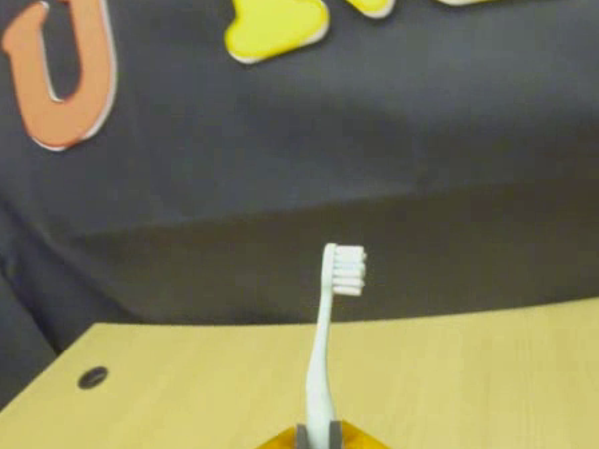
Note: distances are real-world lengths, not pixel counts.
The distance from the point at 570,243 to the point at 28,66 is 81.9 cm.
The point at 28,66 sits 56.9 cm from the camera.
Weighing the point at 375,258 against the point at 461,202 for camera distance, the nearer is the point at 461,202.
The nearer to the camera, of the point at 535,441 and the point at 461,340, is the point at 535,441.
The camera sees the point at 570,243 at a depth of 36.8 cm.
